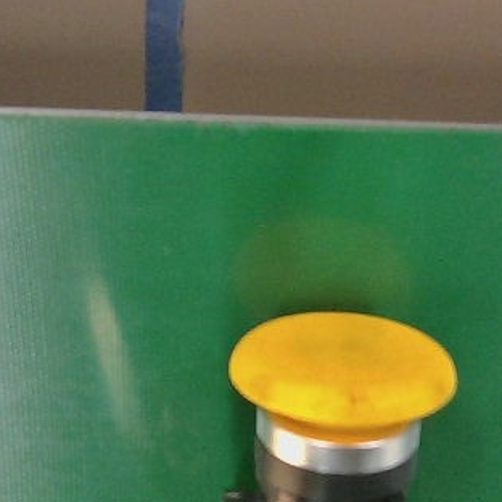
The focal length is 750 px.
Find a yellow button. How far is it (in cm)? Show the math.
Pixel: (343, 377)
Endpoints: (230, 377), (456, 377)
Apparent size = 456 - 230 = 226 px
Physical size ≈ 4.2 cm
Depth = focal length * physical size / apparent size = 750 * 4.2 / 226 = 13.9 cm
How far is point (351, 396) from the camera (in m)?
0.130
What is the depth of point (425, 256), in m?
0.148
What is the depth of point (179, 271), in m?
0.147
